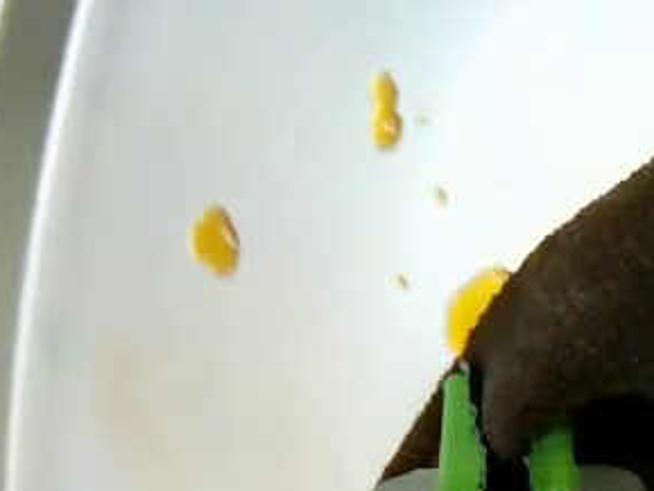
camera range to the tray at (32, 71) (centimetres): 25.6
further back: the surface at (184, 71) or the surface at (385, 41): surface at (184, 71)
the surface at (483, 322) z-depth (centimetres): 13.5
the orange spots at (216, 236) to the tray at (32, 71) straight line (centimetres): 8.4
the surface at (505, 415) ↔ the surface at (385, 41) distance (centimetres): 11.7
distance between the surface at (483, 322) and the surface at (284, 286) (centimetres): 10.4
